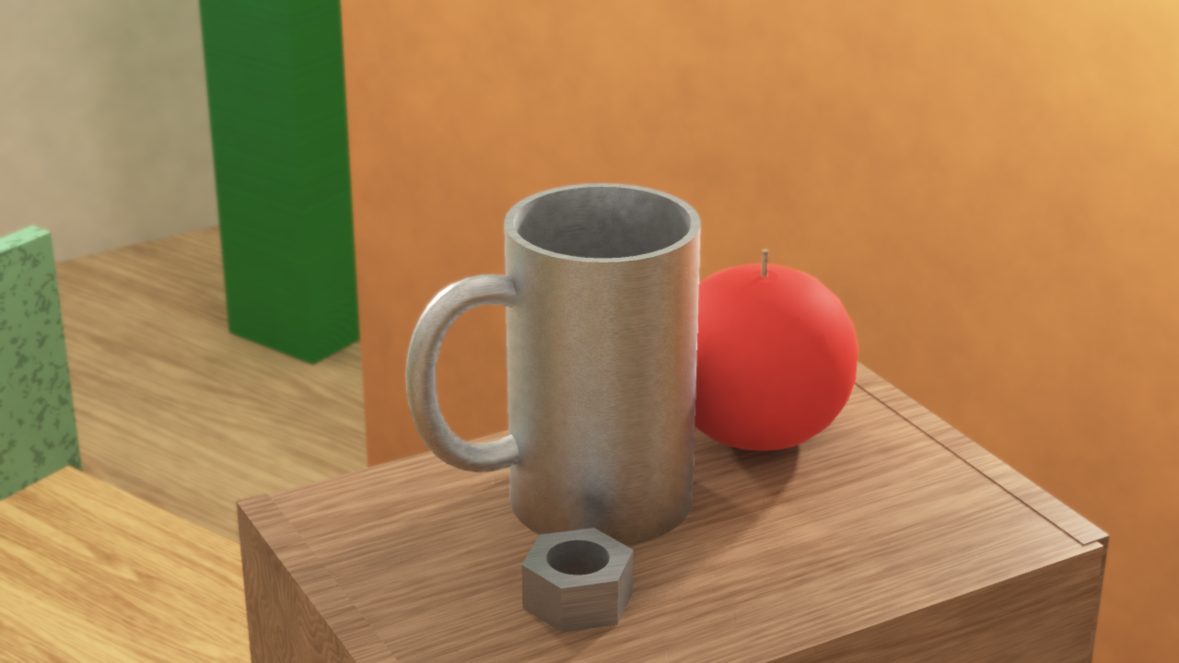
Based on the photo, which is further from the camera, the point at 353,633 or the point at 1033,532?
the point at 1033,532

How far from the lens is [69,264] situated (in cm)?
348.3

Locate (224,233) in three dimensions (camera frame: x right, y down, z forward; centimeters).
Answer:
(-57.7, -15.5, 315.4)

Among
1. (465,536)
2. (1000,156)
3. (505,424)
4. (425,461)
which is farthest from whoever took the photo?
(505,424)

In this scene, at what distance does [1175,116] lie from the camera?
124.0 centimetres

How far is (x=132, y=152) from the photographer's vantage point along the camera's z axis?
3489 millimetres

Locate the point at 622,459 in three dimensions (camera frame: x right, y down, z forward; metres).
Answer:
(0.011, 0.043, 0.665)

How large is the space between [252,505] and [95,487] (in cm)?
81.9

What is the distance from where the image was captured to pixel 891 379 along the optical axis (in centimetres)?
144.6

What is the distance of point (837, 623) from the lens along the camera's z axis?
64.0cm

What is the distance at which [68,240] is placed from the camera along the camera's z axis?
3.488 m

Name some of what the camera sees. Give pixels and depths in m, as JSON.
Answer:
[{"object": "nut", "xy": [577, 579], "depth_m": 0.633}]

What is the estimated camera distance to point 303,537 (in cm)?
68.6

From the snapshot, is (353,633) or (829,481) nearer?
(353,633)

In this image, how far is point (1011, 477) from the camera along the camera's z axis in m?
0.721

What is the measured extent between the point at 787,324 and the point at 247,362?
2529 millimetres

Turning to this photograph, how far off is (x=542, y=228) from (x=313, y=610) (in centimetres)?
15.1

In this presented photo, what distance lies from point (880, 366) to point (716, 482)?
74.8 centimetres
